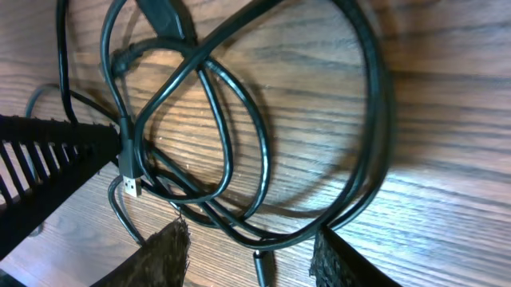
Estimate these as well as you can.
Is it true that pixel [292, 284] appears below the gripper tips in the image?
yes

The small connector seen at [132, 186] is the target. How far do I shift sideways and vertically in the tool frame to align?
left by 76 millimeters, down by 21 millimeters

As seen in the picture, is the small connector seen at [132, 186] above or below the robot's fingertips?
above

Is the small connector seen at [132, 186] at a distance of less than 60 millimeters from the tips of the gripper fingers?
no

